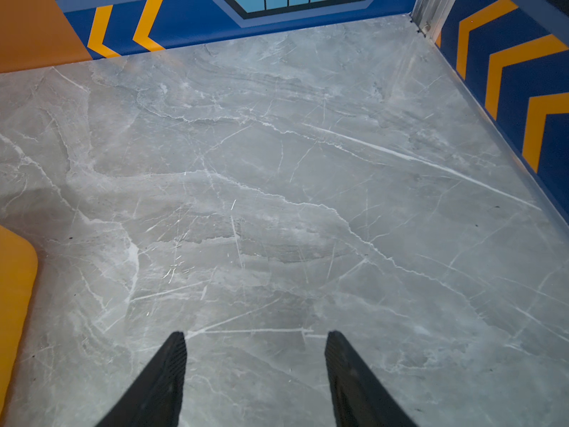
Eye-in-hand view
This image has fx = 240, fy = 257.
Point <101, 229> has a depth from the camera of 22.9 centimetres.
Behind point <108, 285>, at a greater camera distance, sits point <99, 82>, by 13.5 centimetres.
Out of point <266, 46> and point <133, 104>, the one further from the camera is point <266, 46>.
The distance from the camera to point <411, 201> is 24.2 centimetres.
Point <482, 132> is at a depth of 27.9 centimetres.
